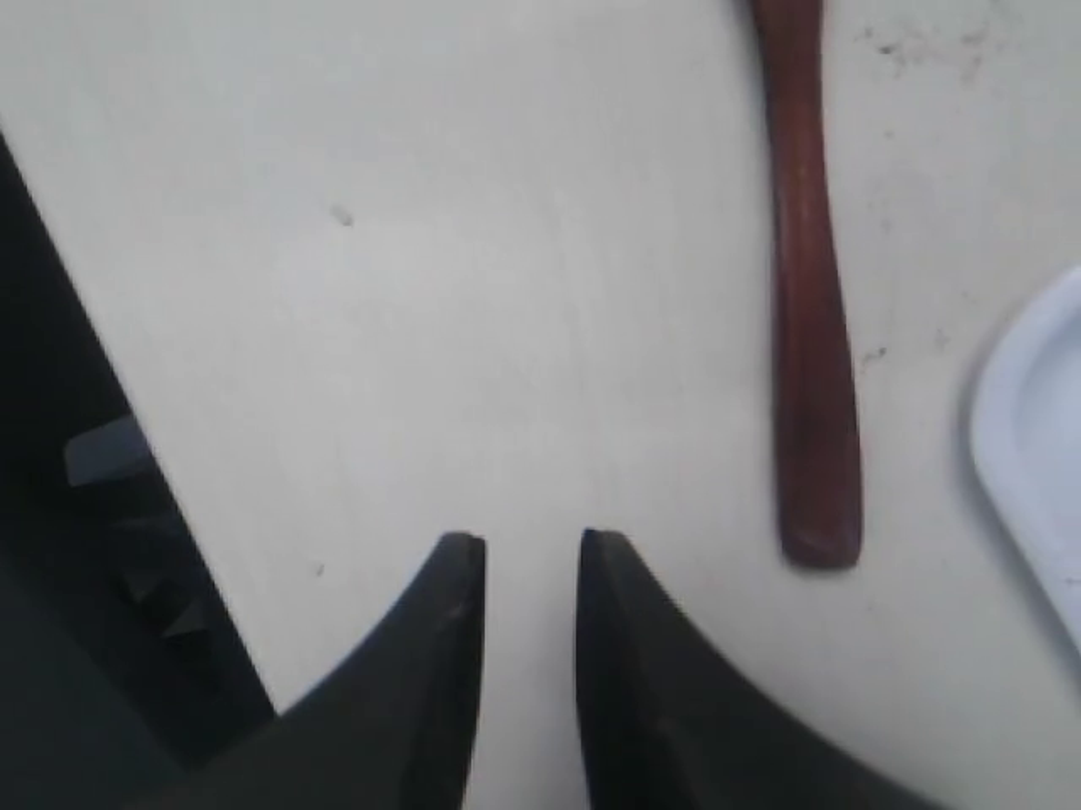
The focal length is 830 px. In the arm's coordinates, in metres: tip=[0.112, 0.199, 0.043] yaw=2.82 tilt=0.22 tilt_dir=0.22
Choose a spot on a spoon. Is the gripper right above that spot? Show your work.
Spoon: pixel (809, 336)
Spot straight below the gripper: (579, 422)
Gap right in the image ≈ 0.039 m
Gap up in the image ≈ 0.026 m
Image right, in the arm's axes = (cos(yaw), sin(yaw)) = (cos(2.82), sin(2.82)) = (-0.949, 0.316)
Image up, in the arm's axes = (-sin(yaw), cos(yaw)) = (-0.316, -0.949)
Move = gap right × image right + gap up × image up = 0.039 × (-0.949, 0.316) + 0.026 × (-0.316, -0.949) = (-0.045, -0.012) m
New position = tip + move = (0.112, 0.199) + (-0.045, -0.012) = (0.067, 0.187) m
Length of the move = √((-0.045)² + (-0.012)²) = 0.047 m
Lined up (within 0.02 m)? 0.047 ≥ 0.02, so no
